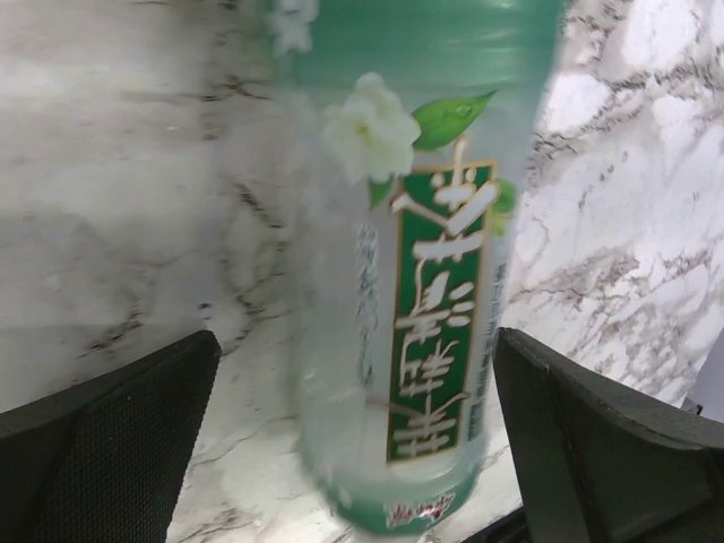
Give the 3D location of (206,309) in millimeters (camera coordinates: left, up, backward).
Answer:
(46, -11, -148)

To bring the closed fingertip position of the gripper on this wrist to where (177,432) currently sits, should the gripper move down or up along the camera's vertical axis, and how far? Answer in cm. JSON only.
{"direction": "down", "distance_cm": 1.9}

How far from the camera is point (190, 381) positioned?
5.12 inches

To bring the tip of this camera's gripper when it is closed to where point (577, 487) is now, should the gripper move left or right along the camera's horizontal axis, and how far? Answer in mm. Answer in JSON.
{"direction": "right", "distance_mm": 44}

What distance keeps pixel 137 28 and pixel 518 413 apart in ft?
0.423

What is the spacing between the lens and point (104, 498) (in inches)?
3.45

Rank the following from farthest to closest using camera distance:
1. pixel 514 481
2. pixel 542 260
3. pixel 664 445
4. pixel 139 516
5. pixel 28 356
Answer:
1. pixel 514 481
2. pixel 542 260
3. pixel 28 356
4. pixel 139 516
5. pixel 664 445

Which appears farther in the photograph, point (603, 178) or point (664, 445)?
point (603, 178)

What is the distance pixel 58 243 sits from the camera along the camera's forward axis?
0.117 m

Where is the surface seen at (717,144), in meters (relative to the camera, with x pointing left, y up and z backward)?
(-0.237, 0.085, -0.317)

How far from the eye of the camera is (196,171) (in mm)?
129

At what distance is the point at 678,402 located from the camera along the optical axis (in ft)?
1.806

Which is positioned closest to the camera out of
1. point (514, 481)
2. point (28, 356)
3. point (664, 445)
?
point (664, 445)

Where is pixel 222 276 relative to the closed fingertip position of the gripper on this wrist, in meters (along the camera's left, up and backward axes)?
(0.038, 0.019, 0.003)

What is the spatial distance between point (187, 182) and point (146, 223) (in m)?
0.015

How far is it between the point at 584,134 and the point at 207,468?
0.212m

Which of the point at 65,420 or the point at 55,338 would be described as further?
the point at 55,338

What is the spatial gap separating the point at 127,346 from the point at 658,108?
273mm

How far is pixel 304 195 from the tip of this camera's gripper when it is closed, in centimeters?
4.6

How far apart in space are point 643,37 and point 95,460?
0.261 meters

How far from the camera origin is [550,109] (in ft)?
0.664

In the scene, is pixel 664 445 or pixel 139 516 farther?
pixel 139 516

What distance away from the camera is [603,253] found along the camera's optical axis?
11.22 inches

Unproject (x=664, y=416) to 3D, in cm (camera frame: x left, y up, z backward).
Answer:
(-5.1, -2.4, -8.0)

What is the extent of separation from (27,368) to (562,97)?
0.210 meters

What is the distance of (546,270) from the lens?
0.256m

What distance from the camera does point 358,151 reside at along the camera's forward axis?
0.324 feet
